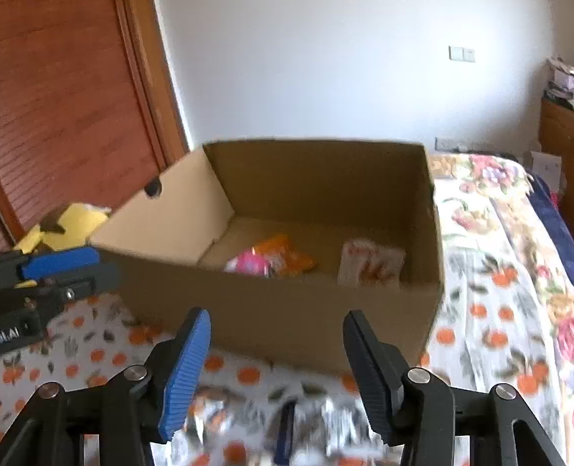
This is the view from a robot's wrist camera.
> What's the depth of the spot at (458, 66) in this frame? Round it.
around 144cm
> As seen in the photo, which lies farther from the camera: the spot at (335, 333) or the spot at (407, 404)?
the spot at (335, 333)
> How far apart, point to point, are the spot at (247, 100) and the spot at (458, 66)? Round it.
around 139cm
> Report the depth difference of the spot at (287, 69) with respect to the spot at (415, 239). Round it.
around 143cm
